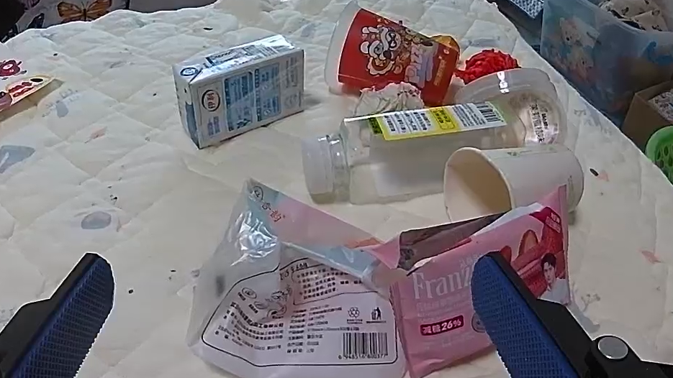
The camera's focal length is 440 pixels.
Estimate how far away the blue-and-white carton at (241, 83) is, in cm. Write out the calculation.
True size ≈ 7.3 cm
Edge pixels: (232, 48), (254, 129)
Size in pixels = sqrt((254 - 232)^2 + (129 - 48)^2) = 84 px
Distance from the camera = focal length * true size / size in pixels = 440 * 7.3 / 84 = 38.2 cm
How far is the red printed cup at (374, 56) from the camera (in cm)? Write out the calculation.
True size ≈ 11.5 cm
Edge pixels: (331, 43), (451, 81)
Size in pixels = sqrt((451 - 331)^2 + (81 - 43)^2) = 126 px
Distance from the camera = focal length * true size / size in pixels = 440 * 11.5 / 126 = 40.2 cm
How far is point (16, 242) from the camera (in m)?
0.28
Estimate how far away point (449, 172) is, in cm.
29.5
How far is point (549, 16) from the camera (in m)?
1.11
